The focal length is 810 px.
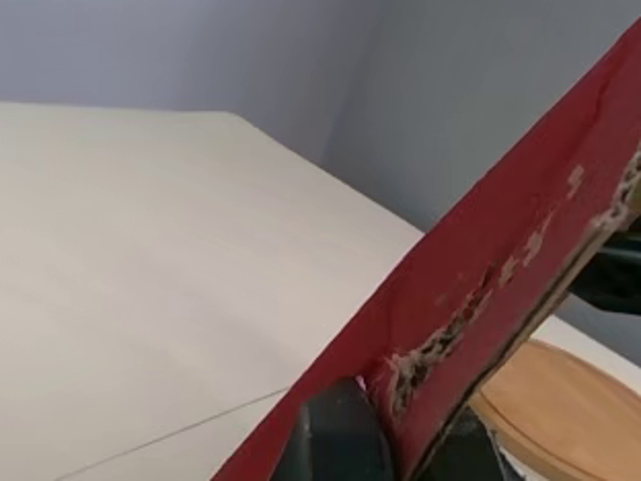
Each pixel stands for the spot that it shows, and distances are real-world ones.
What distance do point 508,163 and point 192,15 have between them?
0.804 metres

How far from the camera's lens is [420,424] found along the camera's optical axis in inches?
2.84

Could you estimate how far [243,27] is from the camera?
0.891 metres

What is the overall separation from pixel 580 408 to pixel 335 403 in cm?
51.7

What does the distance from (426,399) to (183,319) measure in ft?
1.338

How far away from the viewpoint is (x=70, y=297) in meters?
0.447

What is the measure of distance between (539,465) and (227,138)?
513mm

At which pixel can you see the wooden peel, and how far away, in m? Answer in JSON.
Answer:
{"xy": [598, 434], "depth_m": 0.524}

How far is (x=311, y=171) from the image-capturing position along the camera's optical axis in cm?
86.5

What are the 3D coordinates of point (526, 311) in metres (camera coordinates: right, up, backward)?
(0.018, -0.006, -0.072)

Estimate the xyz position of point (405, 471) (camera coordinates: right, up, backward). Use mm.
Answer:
(7, -20, -70)

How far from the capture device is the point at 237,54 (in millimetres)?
901

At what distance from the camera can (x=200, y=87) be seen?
88.5cm

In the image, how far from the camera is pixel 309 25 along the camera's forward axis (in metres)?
0.949

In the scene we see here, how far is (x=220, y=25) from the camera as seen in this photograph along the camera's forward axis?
87.3 cm
